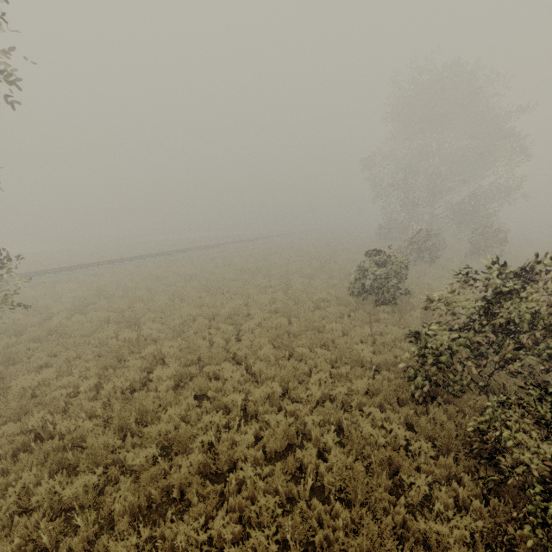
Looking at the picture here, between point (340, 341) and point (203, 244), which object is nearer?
point (340, 341)

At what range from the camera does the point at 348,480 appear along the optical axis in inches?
180

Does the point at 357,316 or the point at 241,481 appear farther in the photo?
the point at 357,316

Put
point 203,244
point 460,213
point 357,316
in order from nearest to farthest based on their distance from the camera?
point 357,316, point 460,213, point 203,244

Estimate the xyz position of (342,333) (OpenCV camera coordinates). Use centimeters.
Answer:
(266, 228, 1097)

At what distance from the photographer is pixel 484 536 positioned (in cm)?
389

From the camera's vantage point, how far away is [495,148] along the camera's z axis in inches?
1138

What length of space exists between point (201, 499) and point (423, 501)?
12.2 feet

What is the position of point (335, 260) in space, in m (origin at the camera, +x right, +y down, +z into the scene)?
(5.10, -1.38, 23.81)

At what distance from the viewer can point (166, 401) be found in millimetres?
6984

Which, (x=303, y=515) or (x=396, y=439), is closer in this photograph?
(x=303, y=515)

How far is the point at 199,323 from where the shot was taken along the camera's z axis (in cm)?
1180

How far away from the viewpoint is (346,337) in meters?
9.75

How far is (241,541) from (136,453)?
2.60 m

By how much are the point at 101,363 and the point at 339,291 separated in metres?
12.0

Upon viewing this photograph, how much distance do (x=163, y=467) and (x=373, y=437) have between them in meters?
4.26

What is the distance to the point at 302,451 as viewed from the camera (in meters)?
5.73

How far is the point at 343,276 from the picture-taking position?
19516 millimetres

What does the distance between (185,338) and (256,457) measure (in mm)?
5987

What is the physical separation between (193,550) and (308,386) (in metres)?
4.04

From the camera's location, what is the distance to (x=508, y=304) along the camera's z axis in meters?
5.68

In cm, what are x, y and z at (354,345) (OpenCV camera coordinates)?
(262, 233, 928)

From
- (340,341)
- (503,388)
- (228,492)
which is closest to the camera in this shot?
(228,492)
